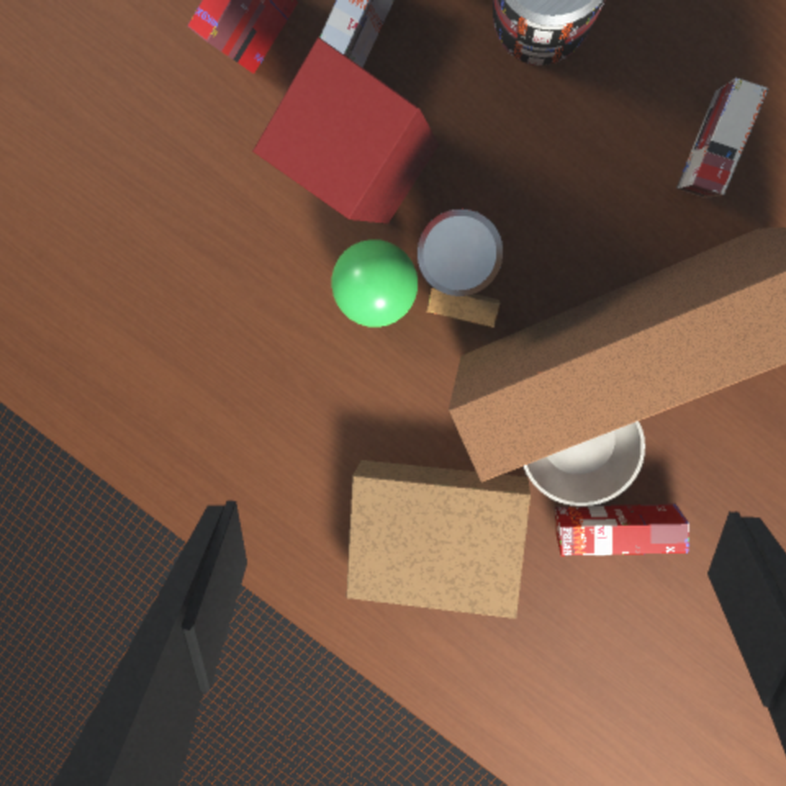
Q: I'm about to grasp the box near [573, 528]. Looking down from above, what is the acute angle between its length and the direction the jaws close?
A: 5°
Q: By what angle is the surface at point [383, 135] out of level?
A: 0°
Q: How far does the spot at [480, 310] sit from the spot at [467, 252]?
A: 11 centimeters
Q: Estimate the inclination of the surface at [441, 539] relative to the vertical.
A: 90°
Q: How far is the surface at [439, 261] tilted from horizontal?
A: 0°
